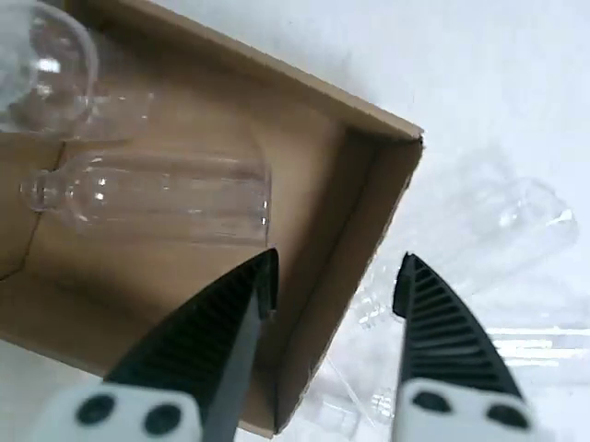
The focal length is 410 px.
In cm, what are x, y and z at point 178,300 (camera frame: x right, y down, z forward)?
(-6.8, 4.3, 22.6)

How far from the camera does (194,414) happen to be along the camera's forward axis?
2.87 inches

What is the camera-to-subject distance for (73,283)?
0.220m

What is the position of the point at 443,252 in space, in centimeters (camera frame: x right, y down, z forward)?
(7.7, 1.7, 22.8)

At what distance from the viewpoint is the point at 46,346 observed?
175 mm

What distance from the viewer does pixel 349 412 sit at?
0.796 ft

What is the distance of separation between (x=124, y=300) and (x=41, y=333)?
0.152ft

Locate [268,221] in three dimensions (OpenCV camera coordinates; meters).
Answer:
(-0.018, 0.000, 0.218)

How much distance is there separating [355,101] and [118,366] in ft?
0.374

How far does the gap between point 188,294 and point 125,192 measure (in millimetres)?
62

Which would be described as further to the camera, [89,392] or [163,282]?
[163,282]

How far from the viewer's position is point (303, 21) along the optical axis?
200 millimetres

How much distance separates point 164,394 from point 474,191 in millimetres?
191

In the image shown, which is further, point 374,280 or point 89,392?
point 374,280

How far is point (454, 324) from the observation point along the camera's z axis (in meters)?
0.101

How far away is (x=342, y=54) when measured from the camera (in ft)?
0.669

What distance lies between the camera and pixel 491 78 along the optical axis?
209 millimetres

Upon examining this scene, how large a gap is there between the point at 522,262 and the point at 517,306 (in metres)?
0.025

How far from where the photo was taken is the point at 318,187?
21.5 centimetres

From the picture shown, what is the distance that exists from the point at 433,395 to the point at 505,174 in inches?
6.86
